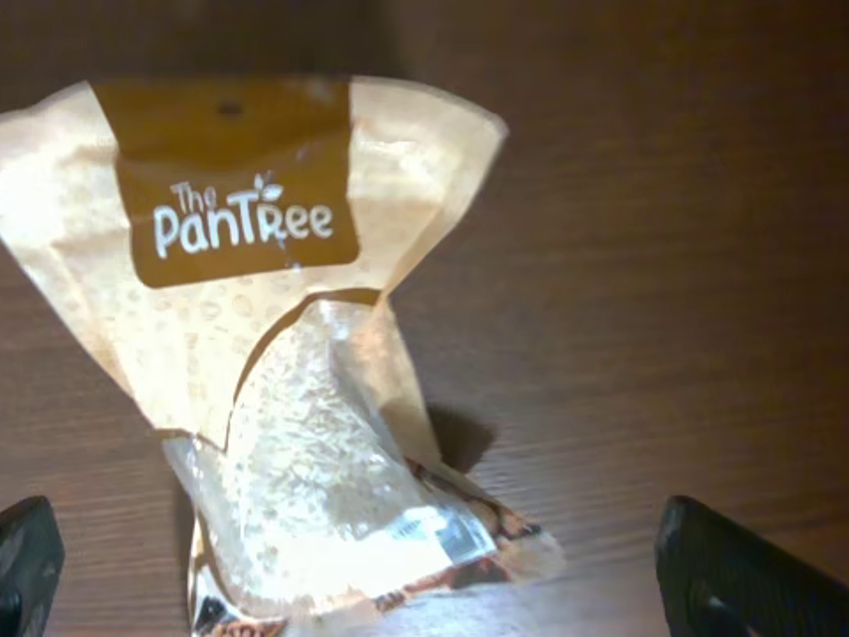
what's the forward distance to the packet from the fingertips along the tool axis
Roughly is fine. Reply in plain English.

87mm forward.

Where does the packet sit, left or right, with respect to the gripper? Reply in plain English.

I'm going with left.

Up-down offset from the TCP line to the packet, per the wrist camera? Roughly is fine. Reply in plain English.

Around 31mm up, I think.

